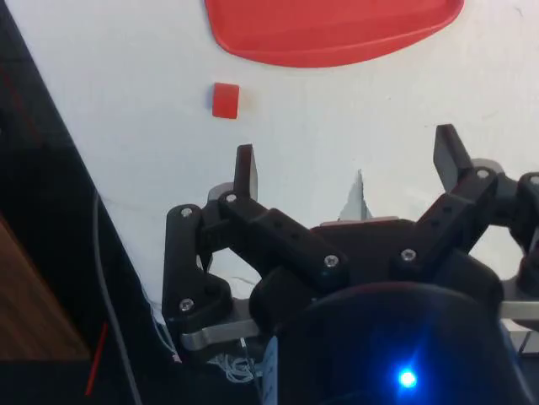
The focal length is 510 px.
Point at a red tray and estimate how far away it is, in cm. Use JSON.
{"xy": [332, 29], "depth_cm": 54.5}
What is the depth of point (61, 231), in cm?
189.4
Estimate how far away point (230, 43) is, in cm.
55.2
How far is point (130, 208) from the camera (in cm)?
77.0
